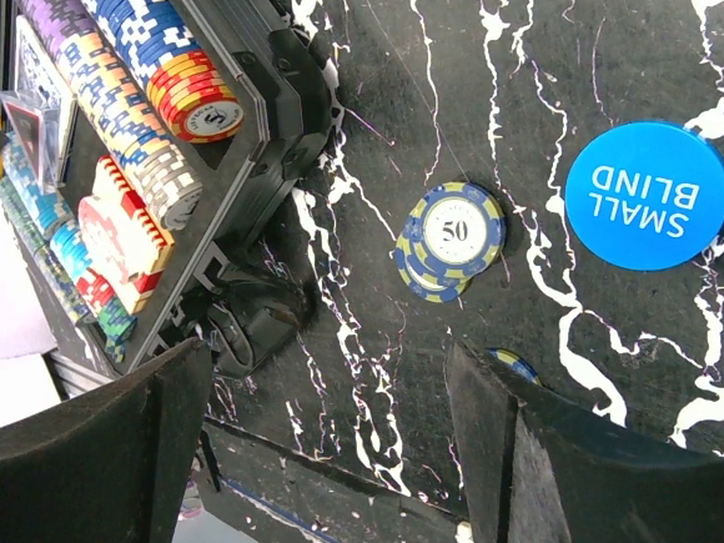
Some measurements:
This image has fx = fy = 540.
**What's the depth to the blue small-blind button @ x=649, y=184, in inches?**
6.9 inches

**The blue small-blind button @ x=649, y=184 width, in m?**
0.049 metres

